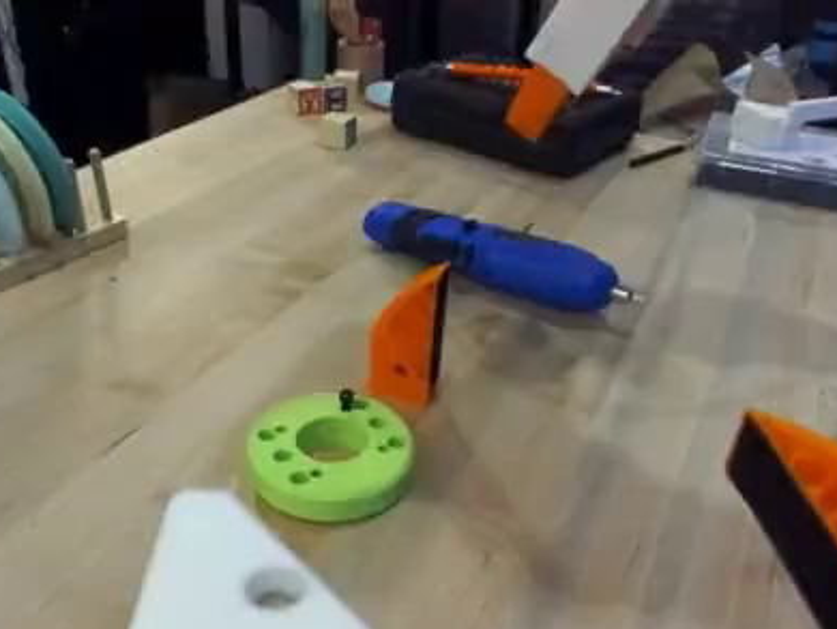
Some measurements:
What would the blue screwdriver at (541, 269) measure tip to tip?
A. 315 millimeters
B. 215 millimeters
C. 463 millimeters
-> B
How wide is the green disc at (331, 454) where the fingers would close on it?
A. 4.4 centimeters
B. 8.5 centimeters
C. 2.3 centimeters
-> B
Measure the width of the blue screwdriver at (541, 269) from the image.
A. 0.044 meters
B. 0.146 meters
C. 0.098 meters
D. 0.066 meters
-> A
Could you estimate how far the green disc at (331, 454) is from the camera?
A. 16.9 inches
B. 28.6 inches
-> A
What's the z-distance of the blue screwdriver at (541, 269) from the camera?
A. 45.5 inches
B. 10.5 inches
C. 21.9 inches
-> C
